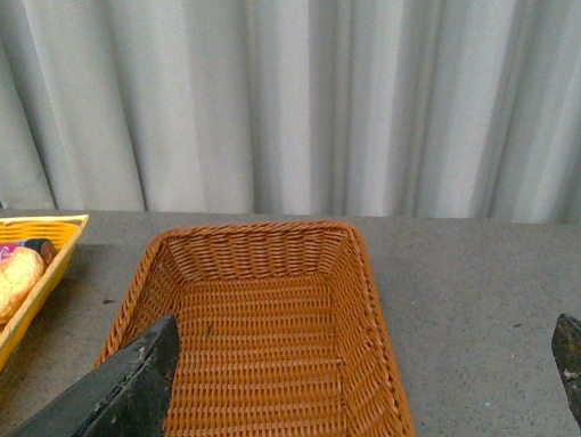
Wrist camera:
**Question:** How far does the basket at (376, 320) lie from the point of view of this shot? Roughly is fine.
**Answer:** 40 cm

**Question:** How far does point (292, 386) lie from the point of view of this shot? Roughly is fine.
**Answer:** 41 cm

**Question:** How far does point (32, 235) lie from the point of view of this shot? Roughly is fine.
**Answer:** 59 cm

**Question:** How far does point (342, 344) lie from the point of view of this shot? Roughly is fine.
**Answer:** 44 cm

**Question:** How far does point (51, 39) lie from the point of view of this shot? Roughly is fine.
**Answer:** 57 cm

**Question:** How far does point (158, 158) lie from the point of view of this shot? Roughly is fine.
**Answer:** 69 cm

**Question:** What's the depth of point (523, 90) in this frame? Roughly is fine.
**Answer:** 62 cm

